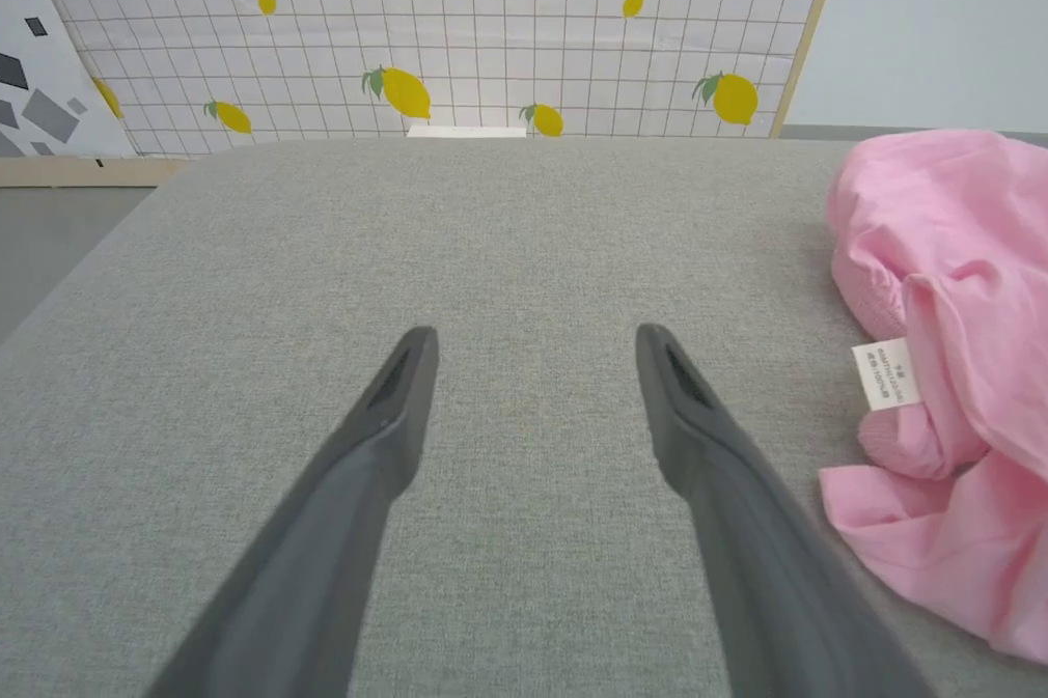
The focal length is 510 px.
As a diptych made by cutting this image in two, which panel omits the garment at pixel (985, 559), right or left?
Left.
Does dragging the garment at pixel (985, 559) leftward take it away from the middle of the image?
No.
